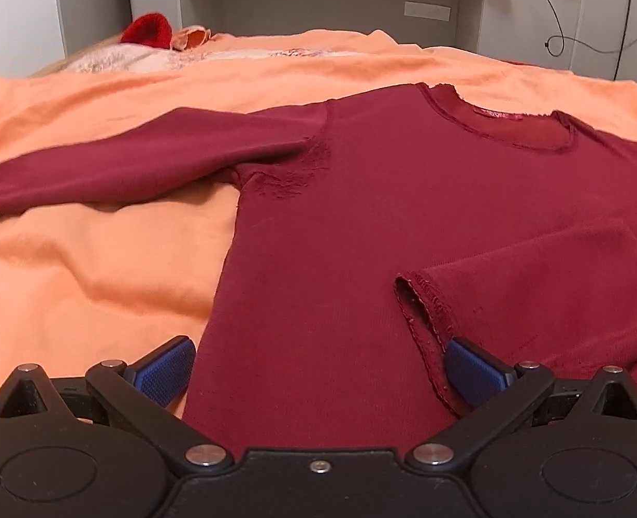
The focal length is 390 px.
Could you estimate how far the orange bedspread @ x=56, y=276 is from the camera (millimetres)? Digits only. 179
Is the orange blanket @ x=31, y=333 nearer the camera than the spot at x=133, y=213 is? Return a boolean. true
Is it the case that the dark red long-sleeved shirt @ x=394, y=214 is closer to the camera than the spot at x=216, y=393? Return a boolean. false
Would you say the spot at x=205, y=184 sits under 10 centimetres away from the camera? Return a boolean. false
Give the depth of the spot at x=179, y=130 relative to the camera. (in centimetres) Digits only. 31.6
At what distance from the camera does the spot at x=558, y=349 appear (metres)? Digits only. 0.150
